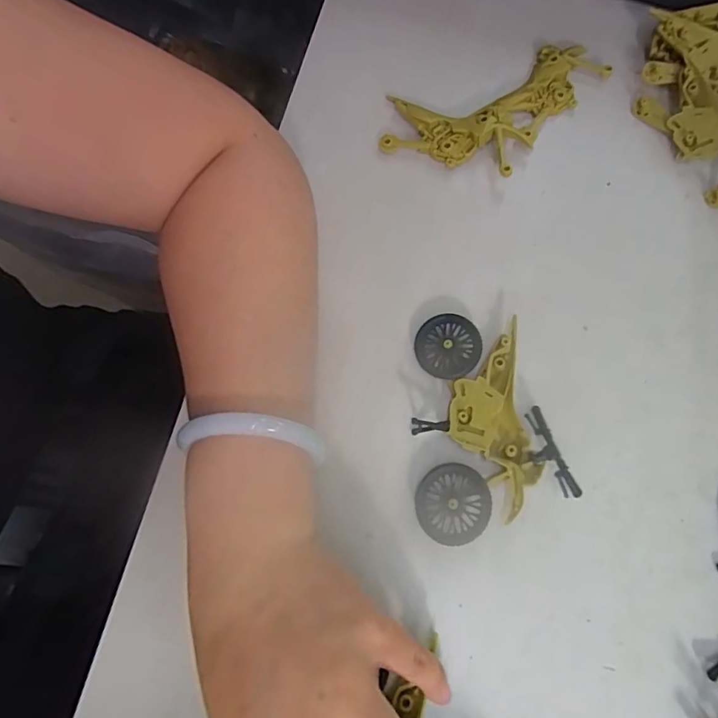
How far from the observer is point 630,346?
0.896 feet

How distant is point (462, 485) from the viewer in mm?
261

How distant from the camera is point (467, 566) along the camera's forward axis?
26.1 cm

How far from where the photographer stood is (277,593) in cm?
21.7

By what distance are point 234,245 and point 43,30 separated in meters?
0.11

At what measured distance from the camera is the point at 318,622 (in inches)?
8.35

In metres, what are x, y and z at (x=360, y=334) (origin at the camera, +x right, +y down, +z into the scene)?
(0.003, -0.016, 0.295)

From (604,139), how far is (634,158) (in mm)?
26

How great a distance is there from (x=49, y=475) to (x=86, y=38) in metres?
0.26

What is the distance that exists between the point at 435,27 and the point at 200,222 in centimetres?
27.6

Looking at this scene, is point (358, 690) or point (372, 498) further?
point (372, 498)

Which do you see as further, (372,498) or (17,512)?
(17,512)

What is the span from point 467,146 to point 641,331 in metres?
0.16

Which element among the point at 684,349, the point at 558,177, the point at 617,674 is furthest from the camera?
the point at 558,177

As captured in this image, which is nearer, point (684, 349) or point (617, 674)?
point (617, 674)

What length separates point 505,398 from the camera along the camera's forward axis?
0.874 feet

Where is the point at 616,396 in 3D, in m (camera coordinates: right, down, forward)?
(0.147, 0.021, 0.268)

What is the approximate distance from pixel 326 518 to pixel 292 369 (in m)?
0.08

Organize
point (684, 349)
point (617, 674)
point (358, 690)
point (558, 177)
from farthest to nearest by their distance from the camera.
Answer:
point (558, 177) > point (684, 349) > point (617, 674) > point (358, 690)

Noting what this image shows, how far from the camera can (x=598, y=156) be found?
0.31 meters

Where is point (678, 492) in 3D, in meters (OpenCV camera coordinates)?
(0.171, 0.070, 0.252)

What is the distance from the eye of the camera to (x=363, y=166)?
1.056 feet

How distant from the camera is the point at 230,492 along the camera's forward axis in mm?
226
